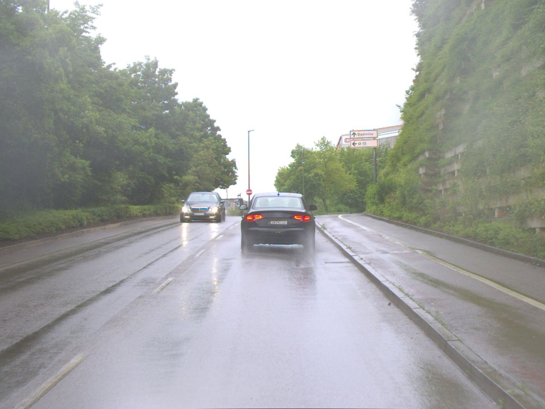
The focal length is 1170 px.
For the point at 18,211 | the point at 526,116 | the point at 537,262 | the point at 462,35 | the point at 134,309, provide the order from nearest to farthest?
the point at 134,309 → the point at 537,262 → the point at 526,116 → the point at 18,211 → the point at 462,35

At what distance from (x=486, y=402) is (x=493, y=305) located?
543cm

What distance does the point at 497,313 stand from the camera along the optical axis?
12611mm

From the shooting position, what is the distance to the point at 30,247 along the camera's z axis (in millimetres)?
27374

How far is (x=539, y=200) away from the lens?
2426cm

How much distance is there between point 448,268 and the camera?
19.4 metres

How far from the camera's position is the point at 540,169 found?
83.3 ft

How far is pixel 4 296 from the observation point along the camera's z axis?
52.5 ft

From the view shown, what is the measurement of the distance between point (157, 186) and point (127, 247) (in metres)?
36.7

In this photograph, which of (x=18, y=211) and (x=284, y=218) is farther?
(x=18, y=211)

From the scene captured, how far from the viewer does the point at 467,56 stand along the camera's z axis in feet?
149

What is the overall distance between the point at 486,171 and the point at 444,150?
1272 cm

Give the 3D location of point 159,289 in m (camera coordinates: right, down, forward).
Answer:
(-1.65, 1.25, 17.19)

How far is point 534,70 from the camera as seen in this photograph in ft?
99.6

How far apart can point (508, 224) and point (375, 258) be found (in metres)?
3.76

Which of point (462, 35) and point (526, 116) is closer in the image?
point (526, 116)

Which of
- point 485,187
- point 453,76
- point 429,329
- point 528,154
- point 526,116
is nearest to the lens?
point 429,329

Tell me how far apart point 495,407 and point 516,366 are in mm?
1165

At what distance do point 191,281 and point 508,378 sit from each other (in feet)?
34.6

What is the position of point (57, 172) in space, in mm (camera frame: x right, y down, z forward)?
(-6906, -1010, 37570)

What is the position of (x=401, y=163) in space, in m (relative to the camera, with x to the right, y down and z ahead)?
(6.44, -2.06, 58.27)

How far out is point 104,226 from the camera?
38.5 m
